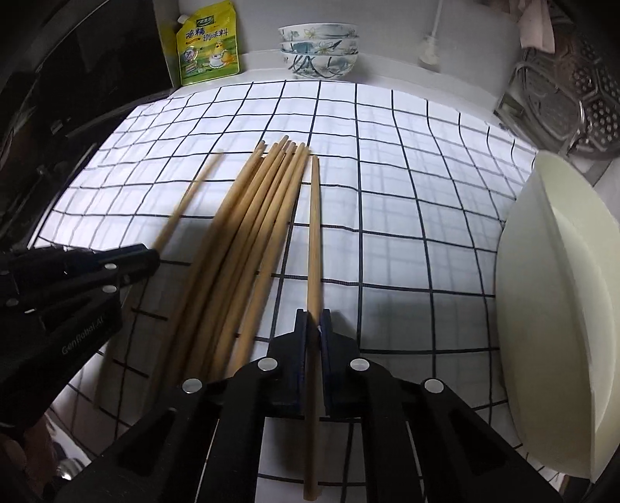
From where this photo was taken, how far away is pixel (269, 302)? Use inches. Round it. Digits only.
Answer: 5
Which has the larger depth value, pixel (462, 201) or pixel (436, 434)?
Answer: pixel (462, 201)
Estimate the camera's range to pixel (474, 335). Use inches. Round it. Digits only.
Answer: 5
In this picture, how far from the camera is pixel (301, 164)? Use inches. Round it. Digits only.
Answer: 7
